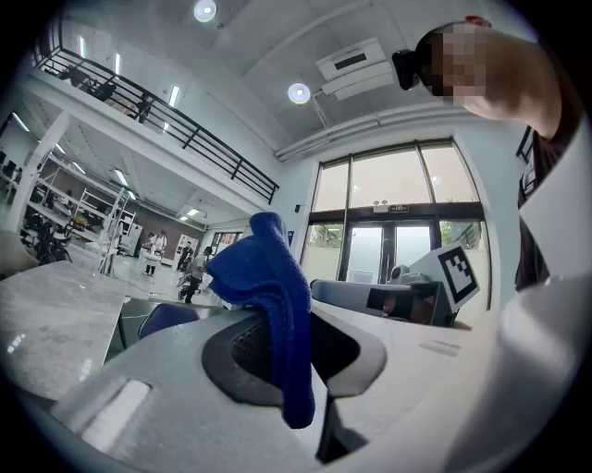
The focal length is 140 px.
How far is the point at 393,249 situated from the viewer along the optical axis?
2.16m

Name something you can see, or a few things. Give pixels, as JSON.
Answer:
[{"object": "blue cloth", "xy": [270, 282]}, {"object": "chair", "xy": [167, 319]}]

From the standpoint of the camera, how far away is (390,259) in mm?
2142

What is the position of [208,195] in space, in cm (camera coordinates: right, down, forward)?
(-190.0, -85.8, 279.7)

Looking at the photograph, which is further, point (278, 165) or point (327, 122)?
point (278, 165)

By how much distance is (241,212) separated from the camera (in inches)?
136.64

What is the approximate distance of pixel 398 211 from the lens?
224.5 centimetres

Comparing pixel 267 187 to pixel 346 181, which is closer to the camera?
pixel 346 181

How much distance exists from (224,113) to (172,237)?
6.26 m

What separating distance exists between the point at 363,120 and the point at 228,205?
3927 millimetres

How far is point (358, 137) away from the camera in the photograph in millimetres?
3065

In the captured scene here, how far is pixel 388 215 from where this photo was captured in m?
2.35

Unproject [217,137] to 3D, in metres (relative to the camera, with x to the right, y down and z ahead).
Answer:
(-1.966, -2.518, 2.951)

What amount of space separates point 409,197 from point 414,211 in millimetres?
395

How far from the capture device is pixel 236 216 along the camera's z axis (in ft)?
16.01

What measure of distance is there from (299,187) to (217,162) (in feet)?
7.29

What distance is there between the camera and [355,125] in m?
2.88

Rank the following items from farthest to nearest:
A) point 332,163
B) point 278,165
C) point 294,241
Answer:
1. point 278,165
2. point 332,163
3. point 294,241
